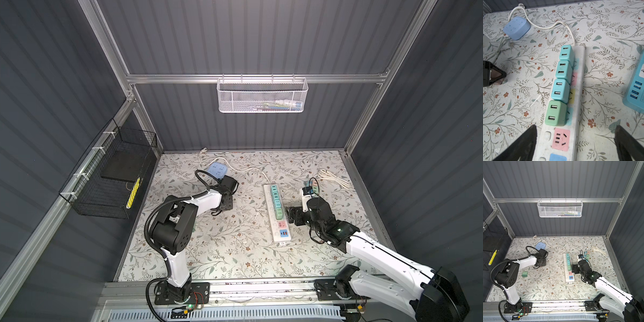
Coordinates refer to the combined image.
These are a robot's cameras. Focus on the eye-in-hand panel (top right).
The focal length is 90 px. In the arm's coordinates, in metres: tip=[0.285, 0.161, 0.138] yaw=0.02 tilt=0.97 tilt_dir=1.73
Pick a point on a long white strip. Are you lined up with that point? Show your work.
Long white strip: at (577, 100)
Where the gripper would land, going straight down: (586, 129)
Offset right in the picture ~ -0.014 m
Offset up in the picture ~ 0.055 m
Picture right, in the arm's axes = (cos(yaw), sin(yaw)) = (cos(0.02), sin(0.02)) = (1.000, 0.020)
Picture up, in the arm's axes = (-sin(yaw), cos(yaw)) = (-0.020, 1.000)
Move = offset right * picture right + offset up * picture up = -0.014 * (1.000, 0.020) + 0.055 * (-0.020, 1.000) = (-0.015, 0.055) m
Target = tip + move = (0.285, 0.161) + (-0.015, 0.055) = (0.270, 0.216) m
Length of the move = sqrt((-0.015)**2 + 0.055**2) = 0.057 m
Lined up (within 0.02 m)? 0.057 >= 0.02, so no
